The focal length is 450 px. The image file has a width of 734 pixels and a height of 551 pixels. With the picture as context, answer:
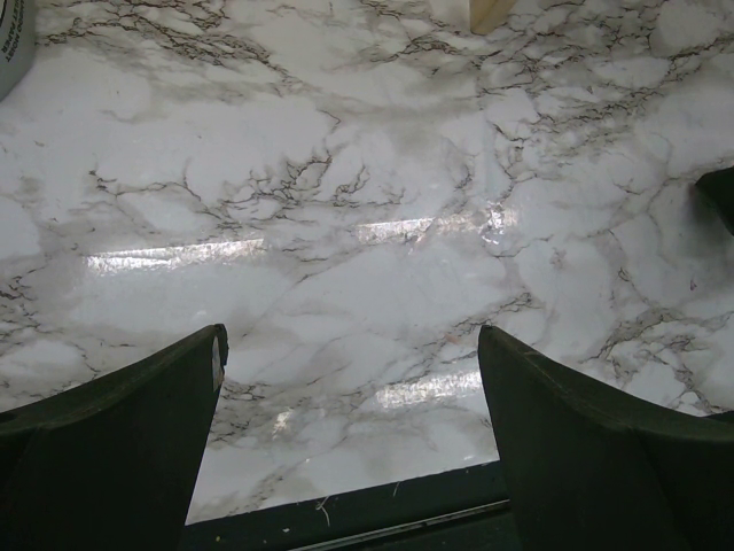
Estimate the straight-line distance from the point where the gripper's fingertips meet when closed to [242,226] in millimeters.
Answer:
169

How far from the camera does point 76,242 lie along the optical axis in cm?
26.7

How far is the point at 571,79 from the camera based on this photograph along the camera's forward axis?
35.4 cm

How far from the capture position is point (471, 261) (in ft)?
1.071

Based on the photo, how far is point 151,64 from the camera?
0.925 feet

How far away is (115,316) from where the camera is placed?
27.0 cm

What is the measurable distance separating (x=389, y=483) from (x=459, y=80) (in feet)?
0.960

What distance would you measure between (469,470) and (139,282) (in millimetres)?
256

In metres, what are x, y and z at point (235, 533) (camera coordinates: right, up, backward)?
(-0.085, -0.159, -0.281)

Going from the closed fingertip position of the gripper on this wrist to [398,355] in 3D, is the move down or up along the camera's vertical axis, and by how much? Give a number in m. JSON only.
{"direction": "down", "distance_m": 0.032}

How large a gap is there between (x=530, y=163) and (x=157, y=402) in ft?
1.039

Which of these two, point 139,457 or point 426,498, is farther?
point 426,498

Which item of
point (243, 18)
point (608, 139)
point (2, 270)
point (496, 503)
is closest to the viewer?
point (2, 270)

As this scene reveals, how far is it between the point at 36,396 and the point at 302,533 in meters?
0.181

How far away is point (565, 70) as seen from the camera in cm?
35.4

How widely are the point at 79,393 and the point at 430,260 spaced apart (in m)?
0.253

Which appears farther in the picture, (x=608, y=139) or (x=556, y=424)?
(x=608, y=139)

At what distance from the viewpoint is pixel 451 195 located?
325mm

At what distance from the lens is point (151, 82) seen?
11.09 inches

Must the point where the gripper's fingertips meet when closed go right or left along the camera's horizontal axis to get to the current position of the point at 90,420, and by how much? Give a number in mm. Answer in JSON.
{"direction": "left", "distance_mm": 43}

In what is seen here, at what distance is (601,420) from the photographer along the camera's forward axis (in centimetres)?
7.3

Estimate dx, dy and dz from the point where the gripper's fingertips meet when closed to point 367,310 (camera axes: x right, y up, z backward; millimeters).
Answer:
(5, -1, -158)

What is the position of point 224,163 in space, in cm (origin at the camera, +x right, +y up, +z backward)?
(-9.4, 7.6, -28.9)

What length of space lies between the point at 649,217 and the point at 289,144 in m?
0.293

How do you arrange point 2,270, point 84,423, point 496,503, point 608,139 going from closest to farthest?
point 84,423 < point 2,270 < point 496,503 < point 608,139

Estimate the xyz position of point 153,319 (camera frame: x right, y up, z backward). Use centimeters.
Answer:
(-13.4, -2.4, -27.5)

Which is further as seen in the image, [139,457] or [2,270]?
[2,270]
